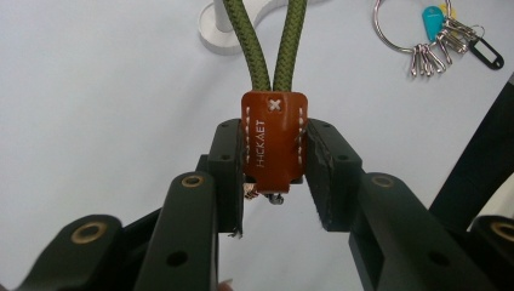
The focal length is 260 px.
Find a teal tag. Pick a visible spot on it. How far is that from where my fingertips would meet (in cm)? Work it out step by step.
Where the fingertips would meet: at (268, 134), depth ≈ 10.8 cm
Teal tag: at (433, 13), depth ≈ 30.4 cm
Ahead = object depth − fingertip depth = 30.4 − 10.8 = 19.6 cm
Right of the fingertips ≈ 20.1 cm
Down from the fingertips ≈ -14.9 cm
Total distance = √(ahead² + right² + down²) = √(19.6² + 20.1² + (-14.9)²) = 31.8 cm
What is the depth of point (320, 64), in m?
0.29
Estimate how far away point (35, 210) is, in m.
0.23
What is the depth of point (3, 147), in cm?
24.4
